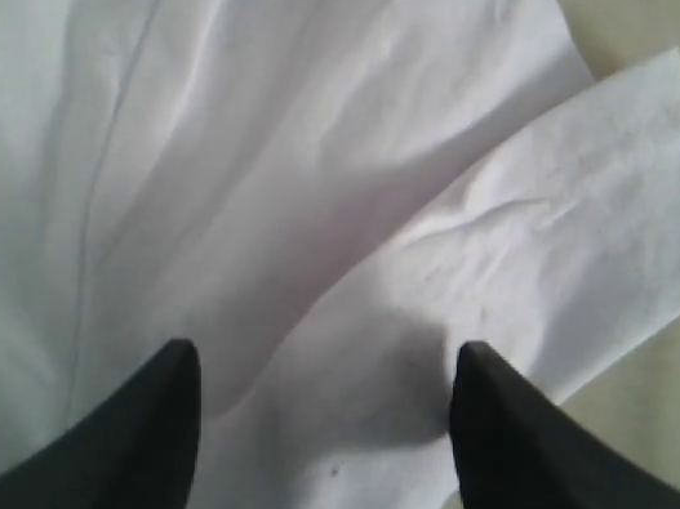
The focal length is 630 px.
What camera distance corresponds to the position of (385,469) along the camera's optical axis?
13.0 cm

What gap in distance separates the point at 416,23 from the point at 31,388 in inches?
4.25

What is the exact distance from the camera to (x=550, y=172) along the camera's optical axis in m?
0.14

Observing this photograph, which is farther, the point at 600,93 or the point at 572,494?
the point at 600,93

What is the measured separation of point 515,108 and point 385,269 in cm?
4.5

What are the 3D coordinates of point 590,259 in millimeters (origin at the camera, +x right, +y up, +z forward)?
(55, -1, 142)

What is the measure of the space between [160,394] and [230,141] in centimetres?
5.5

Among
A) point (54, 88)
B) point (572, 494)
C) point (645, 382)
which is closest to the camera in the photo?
point (572, 494)

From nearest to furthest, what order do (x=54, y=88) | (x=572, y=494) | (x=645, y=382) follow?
1. (x=572, y=494)
2. (x=54, y=88)
3. (x=645, y=382)

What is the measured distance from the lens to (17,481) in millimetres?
72

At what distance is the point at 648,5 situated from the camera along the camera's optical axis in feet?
0.44

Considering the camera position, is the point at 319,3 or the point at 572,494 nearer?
the point at 572,494

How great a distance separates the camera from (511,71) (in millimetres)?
133

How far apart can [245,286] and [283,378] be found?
0.02 meters

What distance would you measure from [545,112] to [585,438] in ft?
0.24

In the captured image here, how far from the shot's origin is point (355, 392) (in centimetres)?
12.8

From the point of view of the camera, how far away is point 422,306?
0.430ft

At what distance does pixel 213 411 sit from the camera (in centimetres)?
13.3

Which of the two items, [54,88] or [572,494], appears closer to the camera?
[572,494]

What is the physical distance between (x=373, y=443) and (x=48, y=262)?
74 millimetres

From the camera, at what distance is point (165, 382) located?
97 mm

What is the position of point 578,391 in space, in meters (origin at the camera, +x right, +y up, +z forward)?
(0.056, -0.032, 0.152)

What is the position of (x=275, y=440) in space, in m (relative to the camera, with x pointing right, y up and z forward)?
(-0.013, -0.037, 0.128)
